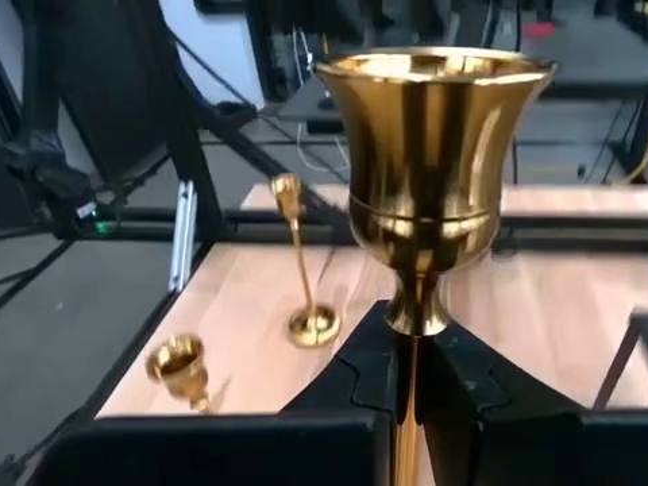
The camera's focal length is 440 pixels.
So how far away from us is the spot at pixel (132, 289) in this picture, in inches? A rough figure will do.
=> 81 in.
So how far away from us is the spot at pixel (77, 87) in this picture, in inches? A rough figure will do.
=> 103 in.
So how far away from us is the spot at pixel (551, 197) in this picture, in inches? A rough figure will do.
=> 27 in.
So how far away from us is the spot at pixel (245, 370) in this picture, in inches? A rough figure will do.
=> 20 in.
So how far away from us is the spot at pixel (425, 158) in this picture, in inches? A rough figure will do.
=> 3 in.
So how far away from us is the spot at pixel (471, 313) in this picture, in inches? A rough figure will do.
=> 20 in.
